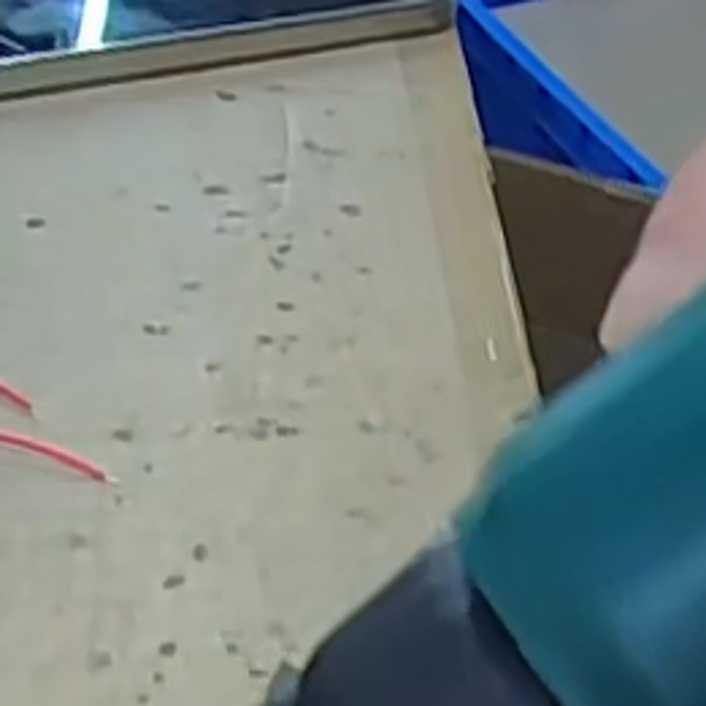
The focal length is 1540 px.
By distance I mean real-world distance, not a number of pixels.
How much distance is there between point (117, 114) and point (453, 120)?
7.9 centimetres

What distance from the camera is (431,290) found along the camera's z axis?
0.308 m

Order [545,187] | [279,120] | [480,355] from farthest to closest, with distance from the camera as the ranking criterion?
[545,187] > [279,120] > [480,355]

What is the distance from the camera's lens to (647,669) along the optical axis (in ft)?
0.358

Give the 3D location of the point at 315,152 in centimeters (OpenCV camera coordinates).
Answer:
(-0.9, -4.6, 34.9)

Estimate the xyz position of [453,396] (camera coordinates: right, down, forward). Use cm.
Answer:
(1.8, 0.8, 28.3)

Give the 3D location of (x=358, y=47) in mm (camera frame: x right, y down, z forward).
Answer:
(1, -77, 386)

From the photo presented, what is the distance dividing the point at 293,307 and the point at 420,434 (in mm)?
44

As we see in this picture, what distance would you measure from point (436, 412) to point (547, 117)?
3.195 feet

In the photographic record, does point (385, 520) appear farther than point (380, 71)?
No

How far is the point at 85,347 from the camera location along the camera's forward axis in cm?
29.4

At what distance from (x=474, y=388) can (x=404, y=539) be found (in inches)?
1.56

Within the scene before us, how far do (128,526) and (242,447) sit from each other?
2.6cm

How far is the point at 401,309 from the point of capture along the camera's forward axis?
304mm

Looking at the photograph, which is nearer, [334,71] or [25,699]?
[25,699]

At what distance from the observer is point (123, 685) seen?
0.767ft

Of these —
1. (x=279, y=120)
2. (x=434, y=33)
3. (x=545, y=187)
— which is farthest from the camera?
(x=545, y=187)

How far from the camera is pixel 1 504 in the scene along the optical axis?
0.261 m

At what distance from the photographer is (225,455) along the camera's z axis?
27.2 cm

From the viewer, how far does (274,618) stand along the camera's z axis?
9.55 inches

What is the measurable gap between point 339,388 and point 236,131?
0.297 ft

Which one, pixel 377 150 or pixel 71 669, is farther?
pixel 377 150

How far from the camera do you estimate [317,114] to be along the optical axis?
1.178ft
